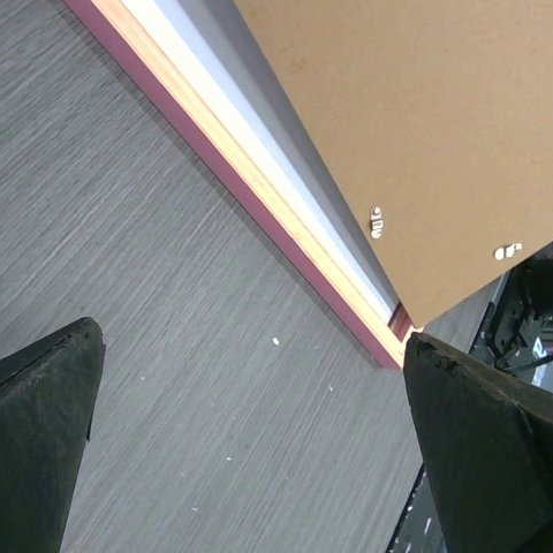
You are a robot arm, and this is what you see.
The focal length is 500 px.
Prompt: How far should the hand move laterally to line up with the brown board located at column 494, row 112, in cm?
Response: 15.8 centimetres right

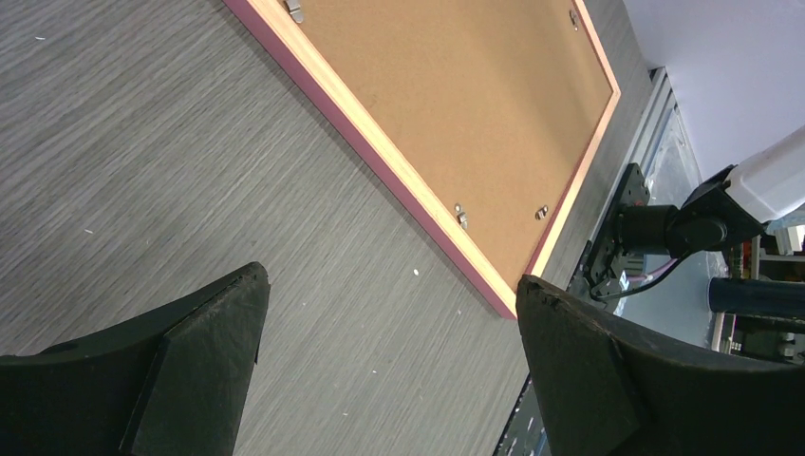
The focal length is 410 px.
Prompt: How far should the hand move laterally to line up with the brown board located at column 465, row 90, in cm?
Response: 5.8 centimetres right

